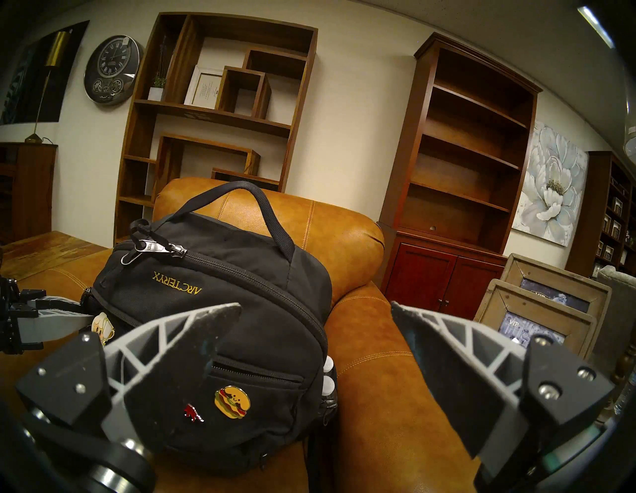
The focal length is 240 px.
How much distance separates the camera from the spot at (x=344, y=242), in meters?

about 0.80 meters

The spot at (x=267, y=144) further away than the spot at (x=96, y=245)? Answer yes or no.

yes

How far from the camera would you say the spot at (x=465, y=193) is, in meters?

about 1.82 meters

please estimate depth for the spot at (x=240, y=94)
Report lengths in meters.

about 1.65 meters

